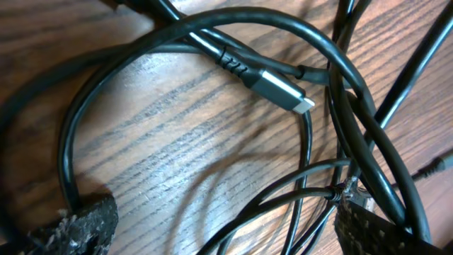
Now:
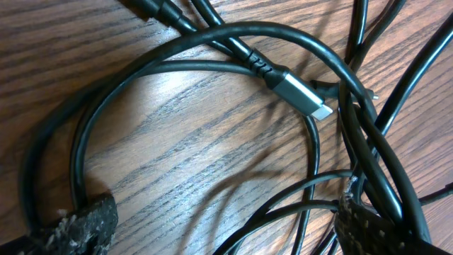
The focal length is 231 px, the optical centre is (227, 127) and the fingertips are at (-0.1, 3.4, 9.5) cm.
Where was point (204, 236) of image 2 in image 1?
[193, 224]
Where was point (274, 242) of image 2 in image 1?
[266, 228]
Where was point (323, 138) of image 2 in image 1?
[314, 120]
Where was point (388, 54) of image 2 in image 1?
[380, 21]
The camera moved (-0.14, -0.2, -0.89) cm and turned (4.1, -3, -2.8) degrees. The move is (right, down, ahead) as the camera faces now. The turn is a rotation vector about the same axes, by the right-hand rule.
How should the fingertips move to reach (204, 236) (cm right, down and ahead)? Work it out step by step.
Same point in image 1: (193, 224)
Lens distortion: small
Without the rotation = (193, 224) rotated by (-4.1, 3, 2.8) degrees = (199, 242)
Parallax in y = 242 − 236 = 6 px, too small to triangulate
Depth ≈ 12.2 cm
Right of the camera = (x − centre x) × depth / focal length = (204 − 227) × 12.2 / 231 = -1.2 cm
Down from the camera = (y − centre y) × depth / focal length = (236 − 127) × 12.2 / 231 = 5.8 cm
From the fingertips = (right, down, depth) − fingertips = (-1.2, 5.8, 12.2) − (-0.1, 3.4, 9.5) = (-1.1, 2.4, 2.7) cm
Between the fingers? no
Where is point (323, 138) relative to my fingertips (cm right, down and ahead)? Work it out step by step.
Same point in image 1: (314, 120)
Lens distortion: small
Without the rotation = (314, 120) rotated by (-4.1, 3, 2.8) degrees = (328, 141)
Parallax in x = 328 − 323 = 5 px, too small to triangulate
Depth ≈ 13.6 cm
Right of the camera = (x − centre x) × depth / focal length = (323 − 227) × 13.6 / 231 = 5.7 cm
Down from the camera = (y − centre y) × depth / focal length = (138 − 127) × 13.6 / 231 = 0.6 cm
From the fingertips = (right, down, depth) − fingertips = (5.7, 0.6, 13.6) − (-0.1, 3.4, 9.5) = (5.8, -2.8, 4.1) cm
Between the fingers? no
